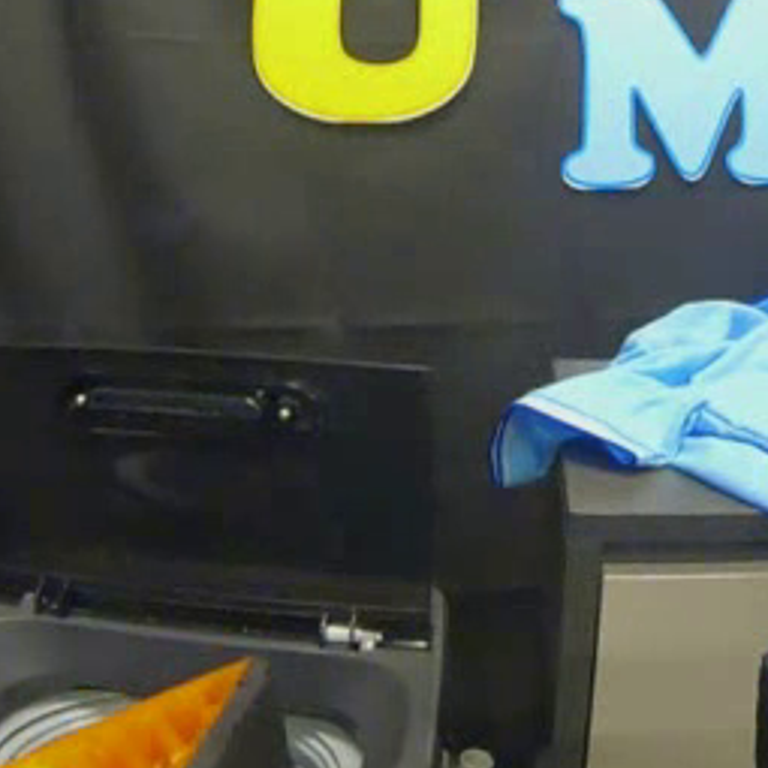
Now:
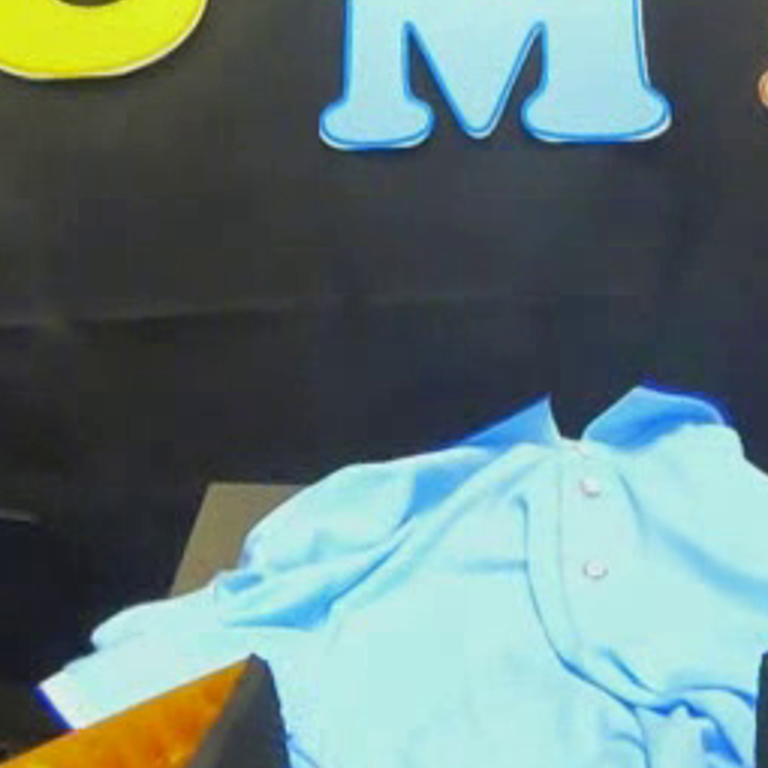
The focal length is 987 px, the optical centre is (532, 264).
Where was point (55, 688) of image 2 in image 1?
[527, 399]
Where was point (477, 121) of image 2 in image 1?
[690, 168]
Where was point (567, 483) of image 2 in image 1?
out of view
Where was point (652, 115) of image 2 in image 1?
out of view
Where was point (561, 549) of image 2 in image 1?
out of view
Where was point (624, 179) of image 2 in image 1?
out of view
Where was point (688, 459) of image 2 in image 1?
out of view
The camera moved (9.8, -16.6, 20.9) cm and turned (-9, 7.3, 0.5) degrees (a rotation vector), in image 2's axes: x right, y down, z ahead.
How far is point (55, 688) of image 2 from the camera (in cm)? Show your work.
Same point in image 1: (527, 399)
Lens distortion: too large to triangulate
Depth ~ 28.1 cm
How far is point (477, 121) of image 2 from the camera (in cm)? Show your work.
Same point in image 1: (690, 168)
Lens distortion: too large to triangulate
Depth ~ 98.8 cm
